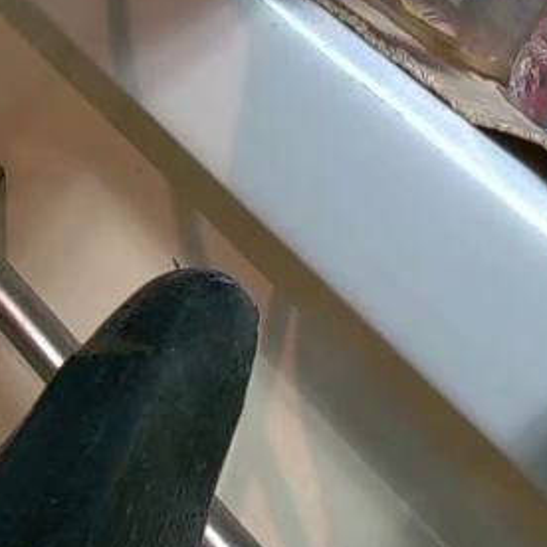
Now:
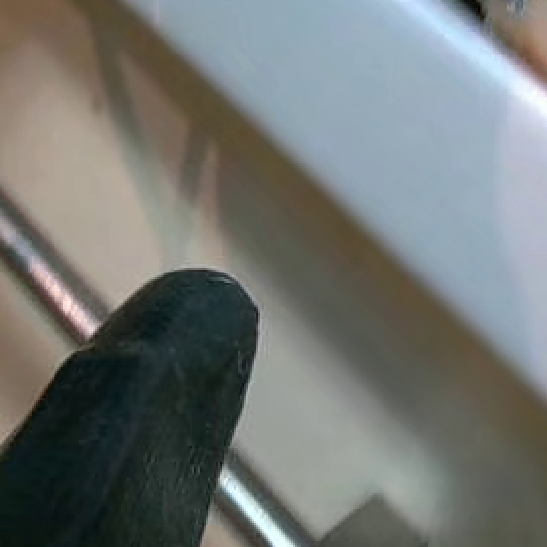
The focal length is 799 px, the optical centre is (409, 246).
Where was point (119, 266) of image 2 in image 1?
hidden
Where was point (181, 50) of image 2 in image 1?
[269, 223]
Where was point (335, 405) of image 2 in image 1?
out of view
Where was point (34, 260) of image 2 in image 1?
hidden
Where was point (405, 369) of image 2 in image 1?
[501, 544]
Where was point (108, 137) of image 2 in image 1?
hidden
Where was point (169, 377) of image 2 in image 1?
on the gripper
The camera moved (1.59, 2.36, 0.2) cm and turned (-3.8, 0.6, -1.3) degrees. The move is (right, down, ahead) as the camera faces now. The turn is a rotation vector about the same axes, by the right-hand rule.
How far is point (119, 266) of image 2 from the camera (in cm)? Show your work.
In image 1: hidden, so can't triangulate
Depth by eye ≈ 19.2 cm
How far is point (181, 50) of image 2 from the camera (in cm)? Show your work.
In image 1: (269, 223)
Lens distortion: small
With the camera's turn undone = (269, 223) rotated by (3.8, -0.6, 1.3) degrees = (261, 166)
Shift in y = 166 − 50 = 116 px
Pixels from centre = 166 − 246 = -80 px
Depth = (focal length × move down − pixels from centre × move ahead) / shift = (799 × 2.36 − (-80) × 0.2) / 116 = (1885.64 − (-16)) / 116 = 1901.64 / 116 = 16.4 cm
